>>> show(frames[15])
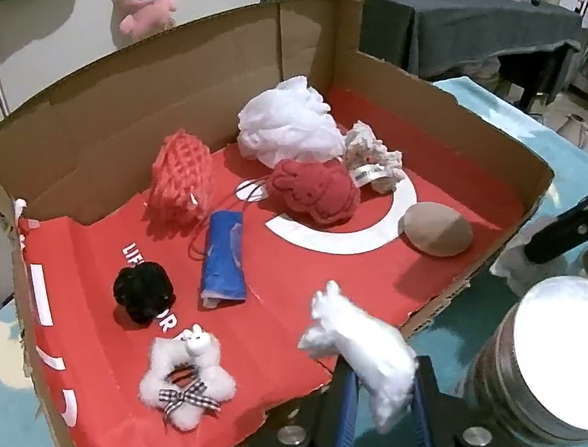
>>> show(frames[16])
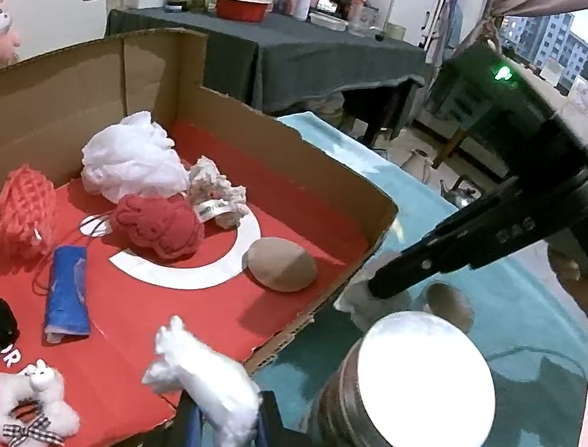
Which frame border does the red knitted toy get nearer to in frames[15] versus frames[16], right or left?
right

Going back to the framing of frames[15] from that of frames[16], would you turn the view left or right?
left

